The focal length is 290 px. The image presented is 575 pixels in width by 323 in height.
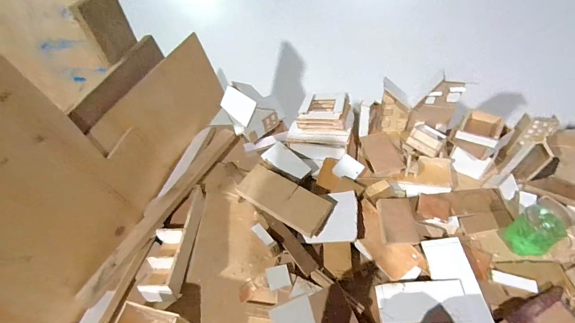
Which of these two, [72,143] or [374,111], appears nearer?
[72,143]

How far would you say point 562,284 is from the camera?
43.3 centimetres

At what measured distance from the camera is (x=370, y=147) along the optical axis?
0.576 meters

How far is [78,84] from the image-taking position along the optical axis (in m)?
1.110

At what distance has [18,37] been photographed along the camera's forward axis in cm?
102.1

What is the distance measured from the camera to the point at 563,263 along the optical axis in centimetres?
46.0

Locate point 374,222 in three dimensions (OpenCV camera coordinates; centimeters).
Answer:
(14.8, 10.4, 50.3)

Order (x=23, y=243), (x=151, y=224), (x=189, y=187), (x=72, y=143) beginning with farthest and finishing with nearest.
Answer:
(x=189, y=187), (x=151, y=224), (x=72, y=143), (x=23, y=243)

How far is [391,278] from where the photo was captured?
46.6cm

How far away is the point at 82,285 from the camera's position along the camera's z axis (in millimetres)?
472

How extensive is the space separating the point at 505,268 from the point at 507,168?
19.2cm

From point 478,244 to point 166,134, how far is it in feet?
2.080

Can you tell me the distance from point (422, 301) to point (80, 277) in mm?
529

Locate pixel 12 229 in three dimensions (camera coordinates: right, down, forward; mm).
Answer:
(-372, 92, 398)

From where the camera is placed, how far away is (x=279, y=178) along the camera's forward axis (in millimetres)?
555

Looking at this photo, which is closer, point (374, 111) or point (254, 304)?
point (254, 304)

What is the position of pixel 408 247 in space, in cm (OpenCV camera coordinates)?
(19.6, 13.9, 47.4)

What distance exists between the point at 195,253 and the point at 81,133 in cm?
27.9

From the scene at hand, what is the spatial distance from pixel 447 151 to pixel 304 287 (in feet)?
1.276

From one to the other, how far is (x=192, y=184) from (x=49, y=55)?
91.6 centimetres

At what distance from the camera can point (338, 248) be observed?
1.627ft

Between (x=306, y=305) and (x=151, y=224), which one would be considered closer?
(x=306, y=305)

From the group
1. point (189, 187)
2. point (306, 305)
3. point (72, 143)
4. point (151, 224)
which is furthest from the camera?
point (189, 187)
